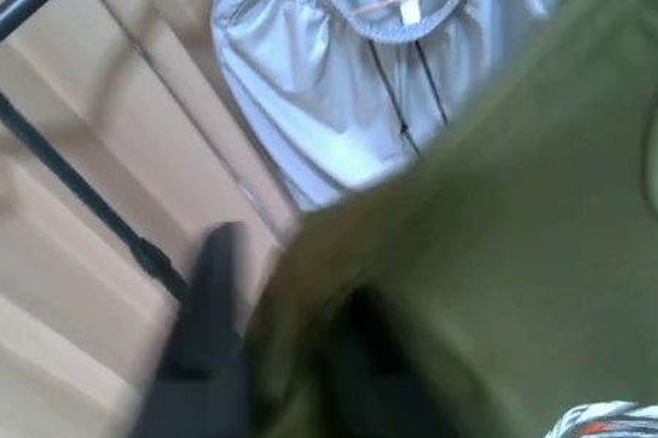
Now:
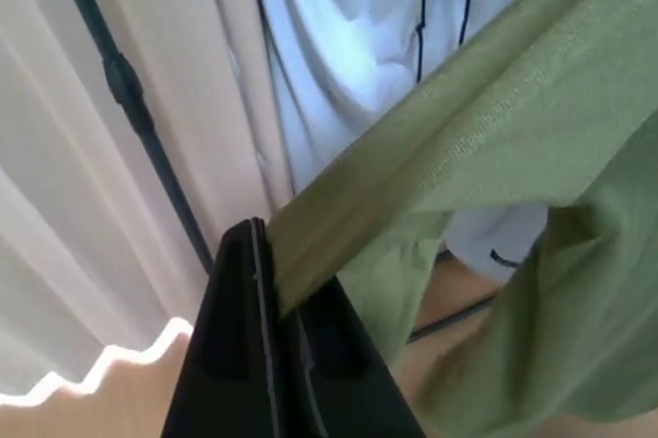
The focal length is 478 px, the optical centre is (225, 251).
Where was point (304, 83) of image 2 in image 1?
[319, 192]
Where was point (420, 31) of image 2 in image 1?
[405, 131]
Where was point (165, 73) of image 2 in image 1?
[193, 222]
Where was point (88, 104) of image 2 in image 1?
[134, 271]
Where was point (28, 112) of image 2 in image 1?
[86, 290]
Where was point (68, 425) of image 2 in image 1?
out of view
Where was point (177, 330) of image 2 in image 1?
out of view
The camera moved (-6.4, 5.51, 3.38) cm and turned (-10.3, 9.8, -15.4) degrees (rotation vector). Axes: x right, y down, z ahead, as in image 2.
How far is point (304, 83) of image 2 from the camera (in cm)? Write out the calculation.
In image 1: (319, 192)
Lens distortion: small
Without the rotation = (319, 192) rotated by (10.3, -9.8, 15.4) degrees = (263, 122)
Disparity in x = 263 - 304 = -41 px
Pixels from centre = 263 - 225 = 38 px
Depth = (focal length · move right - pixels from centre · move ahead) / disparity = (478 · (-6.4) - 38 · 3.38) / (-41) = (-3059.2 - 128.44) / (-41) = -3187.64 / (-41) = 77.7 cm
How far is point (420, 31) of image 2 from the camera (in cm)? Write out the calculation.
In image 1: (405, 131)
Lens distortion: small
Without the rotation = (405, 131) rotated by (10.3, -9.8, 15.4) degrees = (360, 87)
Disparity in x = 360 - 420 = -60 px
Pixels from centre = 360 - 225 = 135 px
Depth = (focal length · move right - pixels from centre · move ahead) / disparity = (478 · (-6.4) - 135 · 3.38) / (-60) = (-3059.2 - 456.3) / (-60) = -3515.5 / (-60) = 58.6 cm
